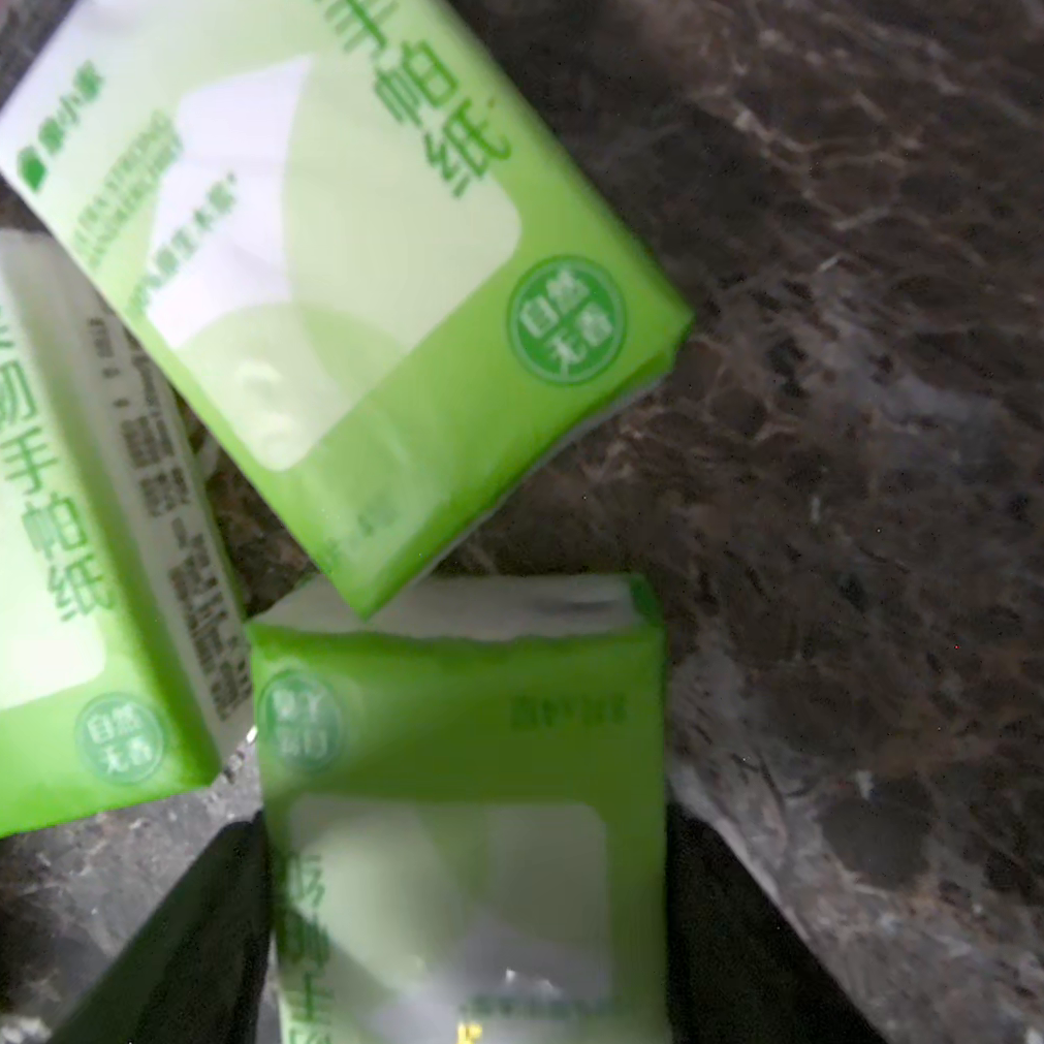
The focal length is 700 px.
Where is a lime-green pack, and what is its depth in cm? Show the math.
Position in the image: (462, 724)
Opposite edges: (268, 819), (664, 814)
Size in pixels = √((664 - 268)² + (819 - 814)²) = 396 px
True size ≈ 4.8 cm
Distance = focal length × true size / size in pixels = 700 × 4.8 / 396 = 8.5 cm
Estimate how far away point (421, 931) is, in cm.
8.3
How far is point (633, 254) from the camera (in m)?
0.073
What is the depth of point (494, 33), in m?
0.098
